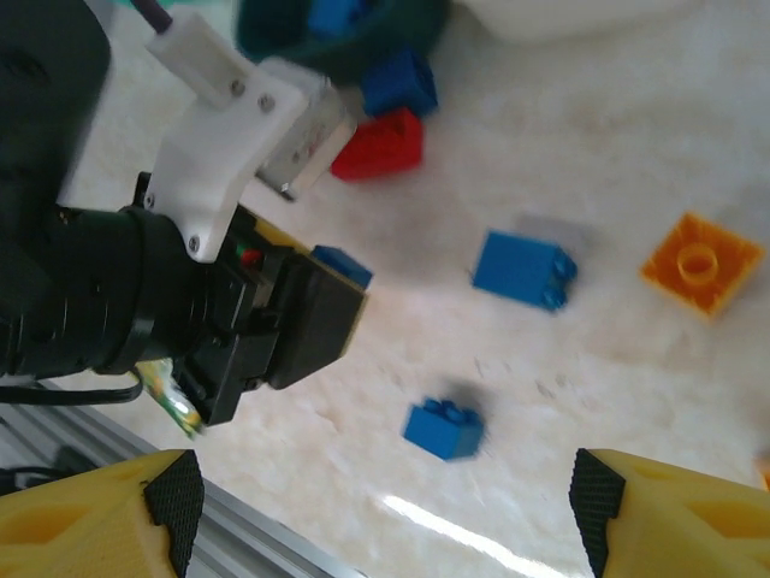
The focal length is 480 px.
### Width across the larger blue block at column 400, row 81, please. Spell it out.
Five centimetres.

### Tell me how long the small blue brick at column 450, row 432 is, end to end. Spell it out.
Four centimetres.

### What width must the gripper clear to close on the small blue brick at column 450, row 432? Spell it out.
Three centimetres.

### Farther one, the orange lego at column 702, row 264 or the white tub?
The white tub.

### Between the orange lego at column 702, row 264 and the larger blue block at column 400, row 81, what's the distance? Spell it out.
Twenty centimetres.

